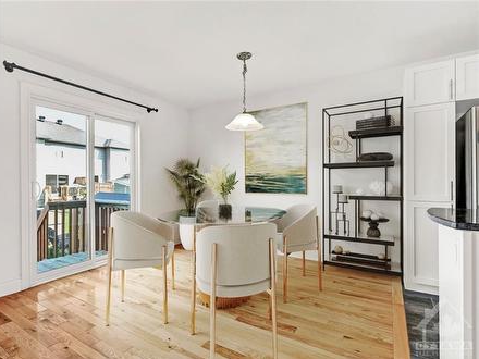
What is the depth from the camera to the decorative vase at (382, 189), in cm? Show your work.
Edges: (368, 187), (393, 187)
Actual span parallel to the image plane ≈ 29.9 cm
Span in the image = 393 - 368 = 25 px
Focal length ≈ 270 px
Depth = focal length × actual span / span in the image = 270 × 29.9 / 25 = 322.9 cm
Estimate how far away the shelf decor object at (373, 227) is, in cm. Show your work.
Edges: (360, 219), (389, 219)
Actual span parallel to the image plane ≈ 33.2 cm
Span in the image = 389 - 360 = 29 px
Depth = focal length × actual span / span in the image = 270 × 33.2 / 29 = 309.1 cm
